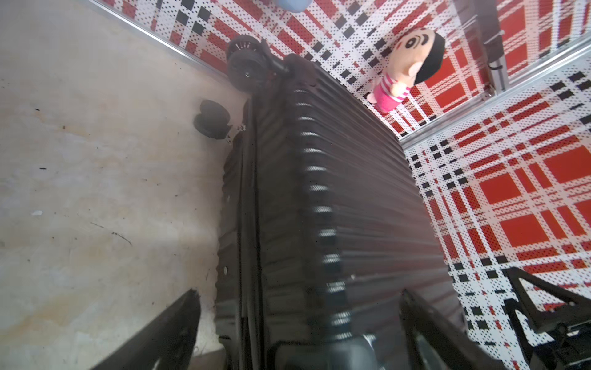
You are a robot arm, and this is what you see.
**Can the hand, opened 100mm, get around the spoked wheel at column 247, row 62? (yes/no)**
Yes.

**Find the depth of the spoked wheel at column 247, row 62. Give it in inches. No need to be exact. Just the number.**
10

